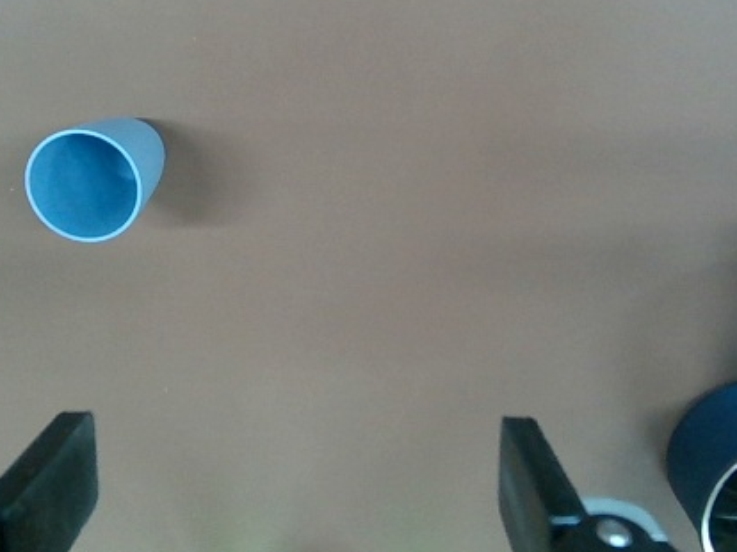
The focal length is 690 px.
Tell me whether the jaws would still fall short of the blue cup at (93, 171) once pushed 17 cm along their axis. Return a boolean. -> true
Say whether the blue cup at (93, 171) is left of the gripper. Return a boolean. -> true
